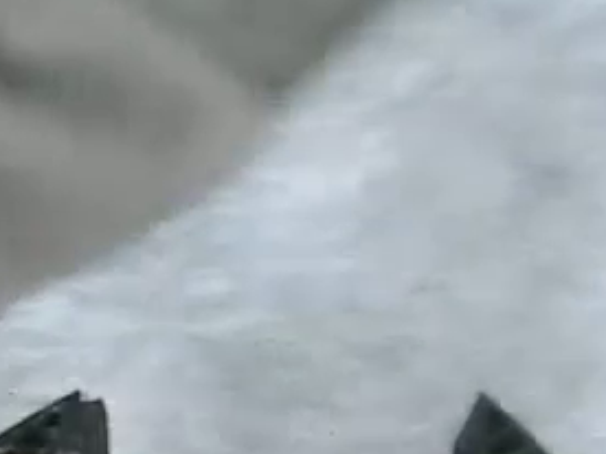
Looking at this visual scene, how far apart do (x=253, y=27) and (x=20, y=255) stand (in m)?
0.057

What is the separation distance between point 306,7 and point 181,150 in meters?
0.033

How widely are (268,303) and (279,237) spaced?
0.044ft

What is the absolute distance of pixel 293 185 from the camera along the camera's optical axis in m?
0.187

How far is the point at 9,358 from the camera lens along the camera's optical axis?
17.5 centimetres

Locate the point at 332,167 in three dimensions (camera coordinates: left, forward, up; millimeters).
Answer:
(-5, 190, 11)

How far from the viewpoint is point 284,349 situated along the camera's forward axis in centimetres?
19.7

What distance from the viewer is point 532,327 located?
0.717 ft

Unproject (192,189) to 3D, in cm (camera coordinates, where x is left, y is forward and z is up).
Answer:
(2.0, 18.0, 0.7)

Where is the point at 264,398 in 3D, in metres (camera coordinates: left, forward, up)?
(0.008, 0.199, -0.034)

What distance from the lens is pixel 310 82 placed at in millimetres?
183

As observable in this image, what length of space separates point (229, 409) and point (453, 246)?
5.5 cm

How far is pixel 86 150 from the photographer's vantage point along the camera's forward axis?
0.170m

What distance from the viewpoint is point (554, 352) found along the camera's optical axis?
223 millimetres

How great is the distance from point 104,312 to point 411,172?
6.5 centimetres

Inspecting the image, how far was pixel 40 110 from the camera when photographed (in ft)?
0.542

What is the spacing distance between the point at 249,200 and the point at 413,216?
0.035 m

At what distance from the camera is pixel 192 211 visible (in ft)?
0.594
